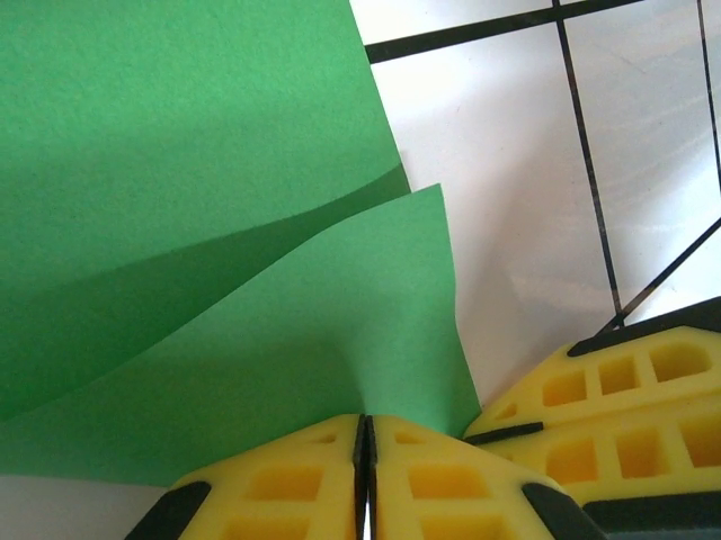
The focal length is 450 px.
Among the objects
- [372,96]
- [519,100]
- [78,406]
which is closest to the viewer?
[78,406]

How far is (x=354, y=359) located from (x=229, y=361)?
0.086ft

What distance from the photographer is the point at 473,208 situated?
113 millimetres

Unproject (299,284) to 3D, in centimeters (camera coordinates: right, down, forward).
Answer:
(-1.1, 0.2, 8.2)

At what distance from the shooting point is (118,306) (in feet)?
0.22

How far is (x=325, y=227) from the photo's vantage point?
0.293 ft

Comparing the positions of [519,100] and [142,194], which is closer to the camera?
[142,194]

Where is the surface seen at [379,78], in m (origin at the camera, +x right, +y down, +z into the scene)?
(0.004, -0.042, 0.095)

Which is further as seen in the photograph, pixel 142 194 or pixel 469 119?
pixel 469 119

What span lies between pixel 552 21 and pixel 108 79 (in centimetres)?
12.0

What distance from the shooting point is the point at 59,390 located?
0.06 metres

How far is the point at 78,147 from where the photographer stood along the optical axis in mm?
66

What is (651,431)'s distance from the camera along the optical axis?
82 millimetres

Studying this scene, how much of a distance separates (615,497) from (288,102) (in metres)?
0.09

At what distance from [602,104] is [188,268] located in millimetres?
139

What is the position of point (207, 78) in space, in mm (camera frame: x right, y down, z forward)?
(-26, -33, 76)

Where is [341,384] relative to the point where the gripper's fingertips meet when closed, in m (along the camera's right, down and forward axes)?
(-0.005, -0.012, -0.004)

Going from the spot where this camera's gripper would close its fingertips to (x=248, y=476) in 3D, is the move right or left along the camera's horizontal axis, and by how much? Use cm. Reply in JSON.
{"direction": "left", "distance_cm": 1.8}

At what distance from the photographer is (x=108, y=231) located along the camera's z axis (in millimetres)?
68

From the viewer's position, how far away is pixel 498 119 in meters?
0.12

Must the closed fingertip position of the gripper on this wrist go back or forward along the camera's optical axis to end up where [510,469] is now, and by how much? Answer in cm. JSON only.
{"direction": "back", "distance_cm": 2.7}

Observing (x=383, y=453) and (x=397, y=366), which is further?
(x=397, y=366)

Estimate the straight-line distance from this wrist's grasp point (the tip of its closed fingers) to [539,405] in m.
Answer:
0.04

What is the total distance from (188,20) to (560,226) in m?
0.11

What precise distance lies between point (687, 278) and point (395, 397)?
156mm

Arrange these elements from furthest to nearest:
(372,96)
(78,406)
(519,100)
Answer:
1. (519,100)
2. (372,96)
3. (78,406)

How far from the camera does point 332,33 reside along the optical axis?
8.9 cm
